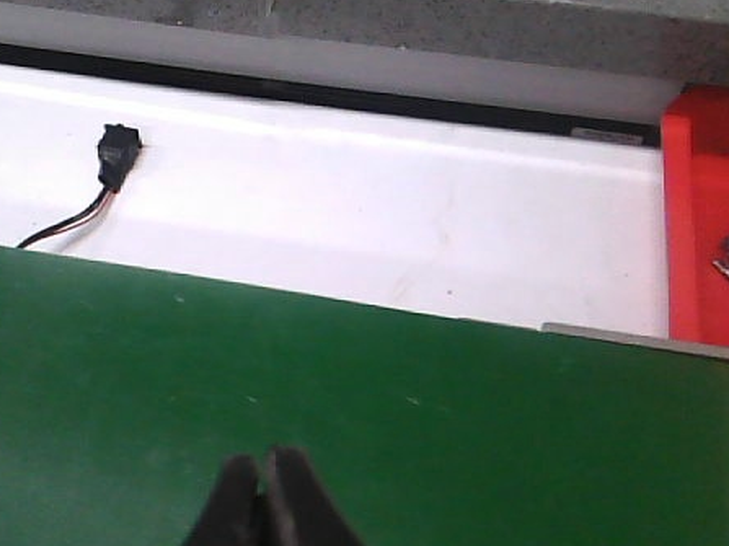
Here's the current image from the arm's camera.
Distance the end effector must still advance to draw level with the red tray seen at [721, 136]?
For the fingertips to be even with the red tray seen at [721, 136], the arm must advance 33.6 centimetres.
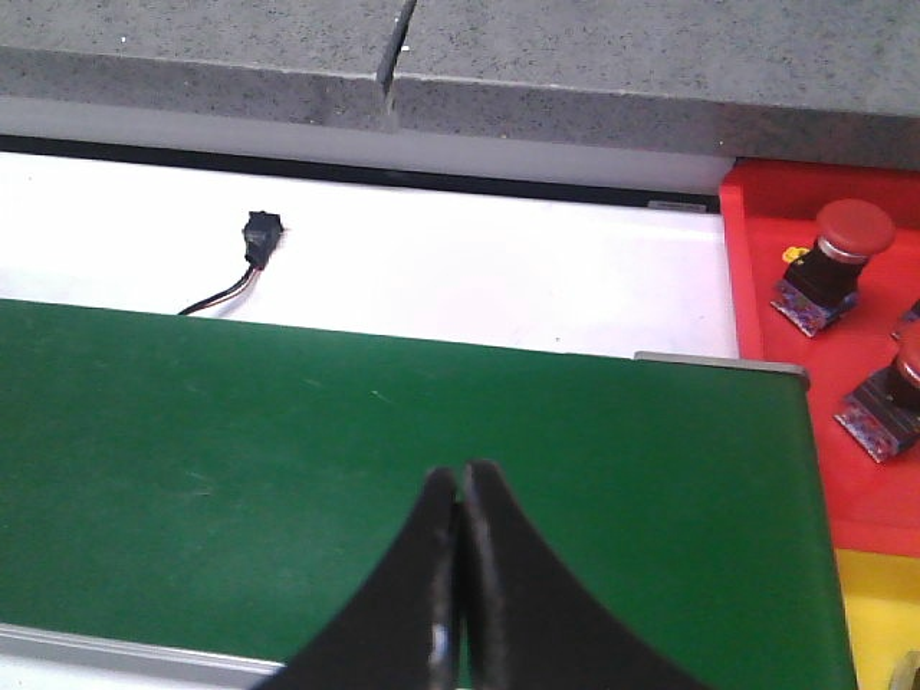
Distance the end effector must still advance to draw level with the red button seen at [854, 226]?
For the fingertips to be even with the red button seen at [854, 226], the arm must advance 26.2 centimetres.
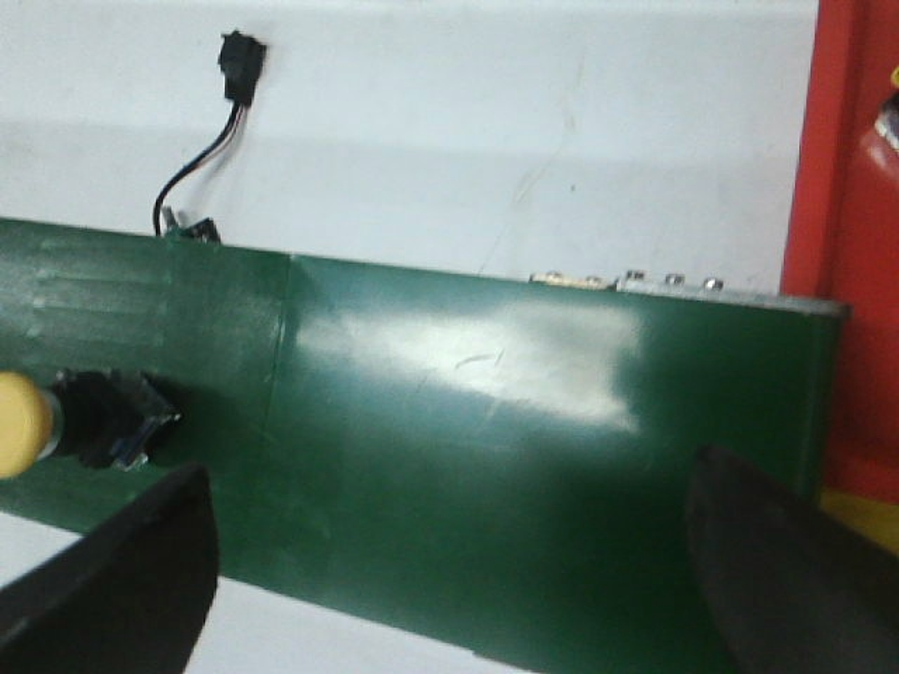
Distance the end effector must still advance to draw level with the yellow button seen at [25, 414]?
For the fingertips to be even with the yellow button seen at [25, 414], the arm must advance 12.9 centimetres.
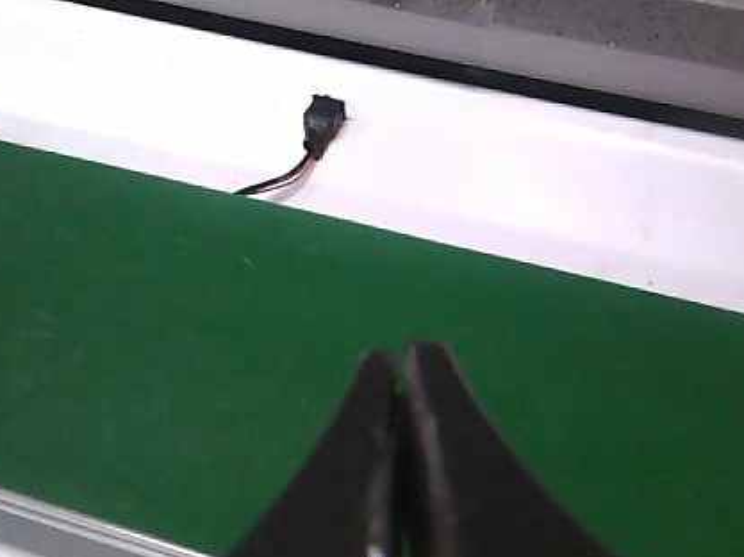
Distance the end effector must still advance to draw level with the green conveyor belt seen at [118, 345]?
For the fingertips to be even with the green conveyor belt seen at [118, 345], the arm must advance 20.6 centimetres.
